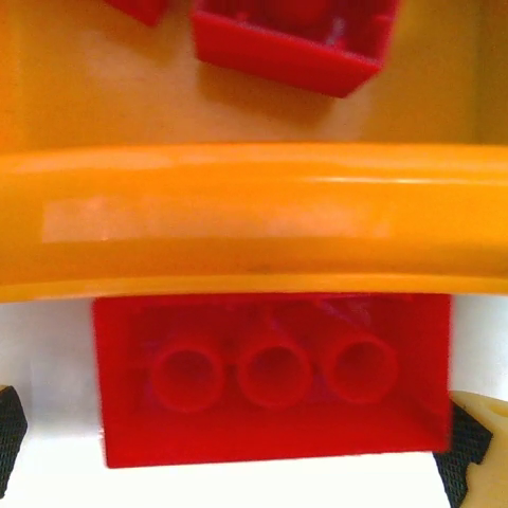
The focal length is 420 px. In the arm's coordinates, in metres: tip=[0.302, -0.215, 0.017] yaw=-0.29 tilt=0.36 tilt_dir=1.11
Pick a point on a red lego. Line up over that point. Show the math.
Red lego: at (270, 374)
Going straight down, the gripper lands at: (225, 409)
Error right in the image ≈ 0.007 m
Error up in the image ≈ 0.014 m
Image right, in the arm's axes = (cos(yaw), sin(yaw)) = (cos(-0.29), sin(-0.29)) = (0.958, -0.286)
Image up, in the arm's axes = (-sin(yaw), cos(yaw)) = (0.286, 0.958)
Move = error right × image right + error up × image up = 0.007 × (0.958, -0.286) + 0.014 × (0.286, 0.958) = (0.011, 0.011) m
Goal = tip + move = (0.302, -0.215) + (0.011, 0.011) = (0.313, -0.204) m
Length of the move = √(0.011² + 0.011²) = 0.016 m
Lined up already (within 0.02 m)? 0.016 < 0.02, so yes
